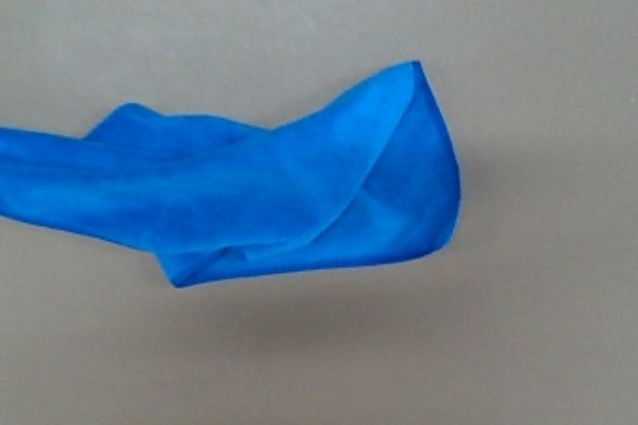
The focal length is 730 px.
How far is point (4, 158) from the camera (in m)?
0.441
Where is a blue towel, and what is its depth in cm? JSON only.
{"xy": [216, 186], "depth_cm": 42.9}
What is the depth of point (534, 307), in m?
0.483
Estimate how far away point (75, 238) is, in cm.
47.2
